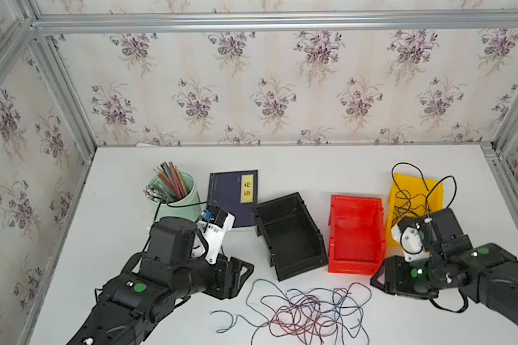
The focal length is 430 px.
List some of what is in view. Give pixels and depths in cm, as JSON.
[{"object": "red wire", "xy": [313, 322], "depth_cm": 89.2}, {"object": "coloured pencils bundle", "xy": [167, 183], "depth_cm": 97.3}]
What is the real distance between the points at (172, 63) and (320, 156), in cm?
49.2
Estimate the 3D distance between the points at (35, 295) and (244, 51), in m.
0.754
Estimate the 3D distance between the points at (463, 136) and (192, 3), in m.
0.840
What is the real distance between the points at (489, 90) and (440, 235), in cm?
64.7
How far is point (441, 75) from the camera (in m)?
1.122
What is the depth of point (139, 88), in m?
1.133
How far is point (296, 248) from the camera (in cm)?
112.1
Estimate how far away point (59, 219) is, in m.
1.108
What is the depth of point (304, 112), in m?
1.191
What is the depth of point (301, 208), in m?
1.008
